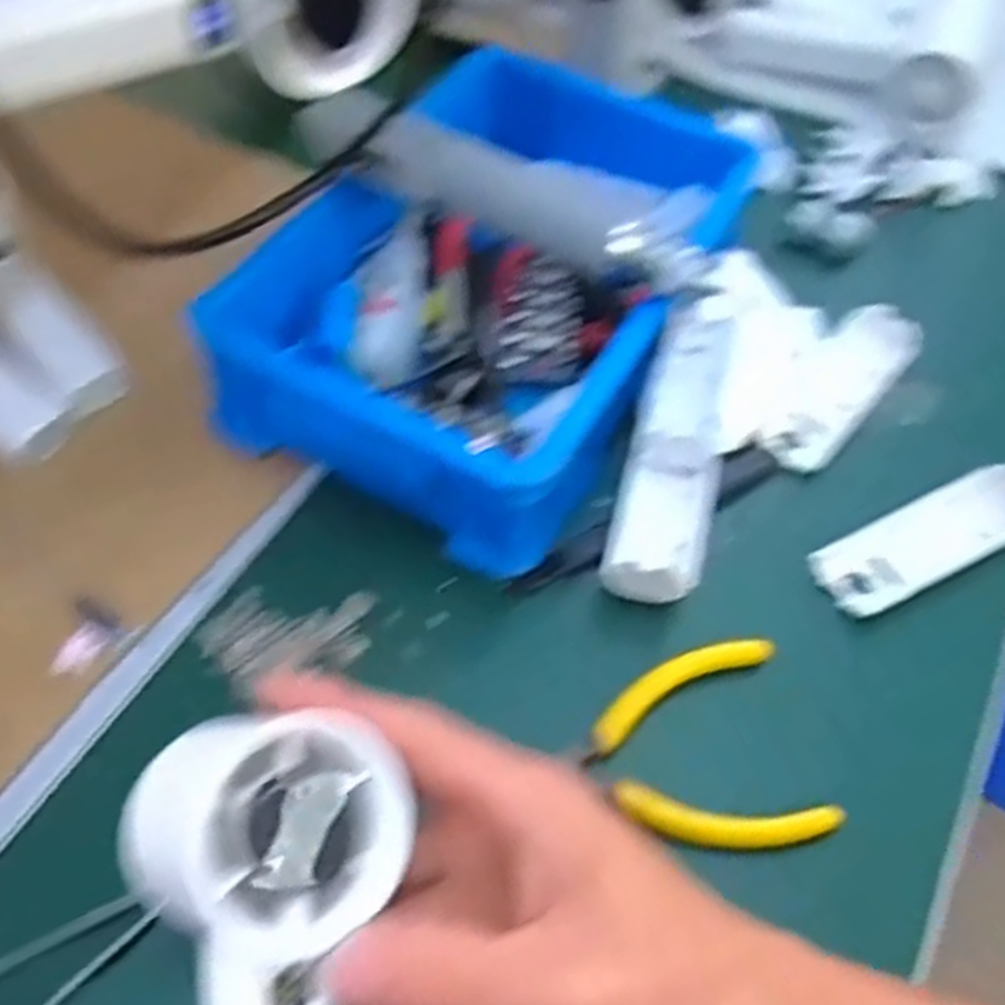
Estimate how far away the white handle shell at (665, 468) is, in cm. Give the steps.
Edges: (716, 295), (642, 603)
Physical size: about 14.4 cm
Apparent size = sqrt((716 - 642)^2 + (603 - 295)^2) = 317 px
Focal length: about 1060 px
Depth = focal length * physical size / apparent size = 1060 * 14.4 / 317 = 48.2 cm
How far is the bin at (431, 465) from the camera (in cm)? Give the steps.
Edges: (700, 116), (459, 564)
Physical size: about 24.2 cm
Apparent size = sqrt((700 - 459)^2 + (564 - 116)^2) = 509 px
Depth = focal length * physical size / apparent size = 1060 * 24.2 / 509 = 50.4 cm
